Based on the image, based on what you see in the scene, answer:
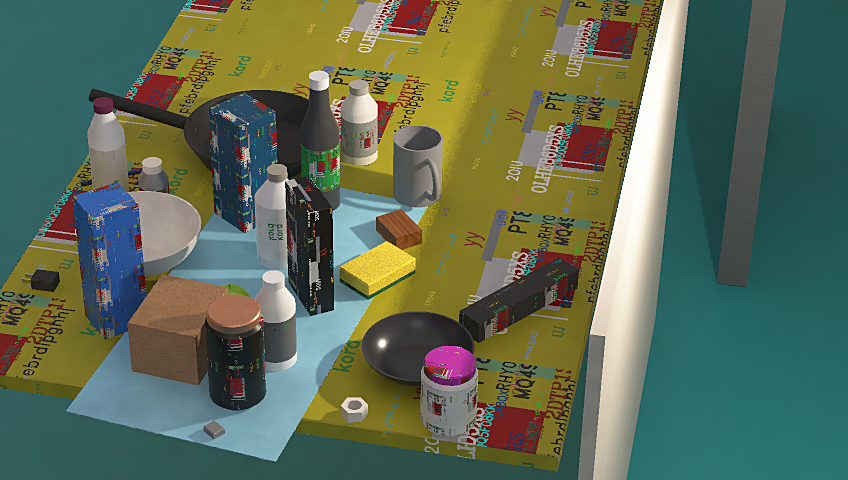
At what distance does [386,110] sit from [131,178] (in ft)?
1.509

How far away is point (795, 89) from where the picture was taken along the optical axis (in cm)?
487.3

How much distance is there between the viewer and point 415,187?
3.011 m

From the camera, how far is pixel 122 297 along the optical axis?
8.943 ft

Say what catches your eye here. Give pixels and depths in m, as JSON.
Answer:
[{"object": "box", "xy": [310, 245], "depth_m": 2.727}, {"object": "charger", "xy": [43, 280], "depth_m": 2.832}]

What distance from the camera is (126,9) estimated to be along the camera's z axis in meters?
5.165

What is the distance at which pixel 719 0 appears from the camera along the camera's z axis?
206.87 inches

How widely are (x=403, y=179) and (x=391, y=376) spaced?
47.0cm

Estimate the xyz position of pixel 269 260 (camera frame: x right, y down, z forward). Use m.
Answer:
(-0.231, 0.031, 2.885)

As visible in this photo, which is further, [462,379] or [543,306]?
[543,306]

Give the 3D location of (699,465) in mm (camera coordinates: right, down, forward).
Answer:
(531, 434, 3713)

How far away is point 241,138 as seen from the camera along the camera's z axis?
9.414 ft

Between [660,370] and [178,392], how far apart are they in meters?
1.533

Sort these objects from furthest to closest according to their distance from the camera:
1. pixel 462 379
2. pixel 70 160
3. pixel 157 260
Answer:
pixel 70 160
pixel 157 260
pixel 462 379

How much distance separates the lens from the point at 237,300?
258.4 centimetres

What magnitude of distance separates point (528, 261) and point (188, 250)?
512mm

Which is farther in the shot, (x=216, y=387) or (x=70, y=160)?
(x=70, y=160)

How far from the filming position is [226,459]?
12.165 ft
